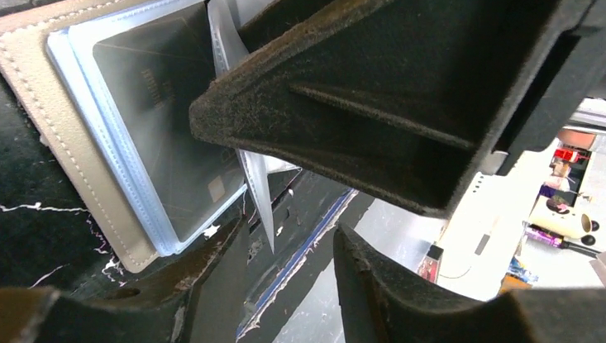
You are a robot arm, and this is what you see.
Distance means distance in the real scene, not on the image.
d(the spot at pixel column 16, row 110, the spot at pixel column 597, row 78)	6.1 inches.
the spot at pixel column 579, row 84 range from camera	3.4 inches.
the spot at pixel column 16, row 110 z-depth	4.1 inches.
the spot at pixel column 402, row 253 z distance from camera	22.3 inches.
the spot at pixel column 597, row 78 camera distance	3.3 inches.
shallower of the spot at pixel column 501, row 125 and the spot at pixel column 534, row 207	The spot at pixel column 501, row 125.
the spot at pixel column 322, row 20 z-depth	3.2 inches.
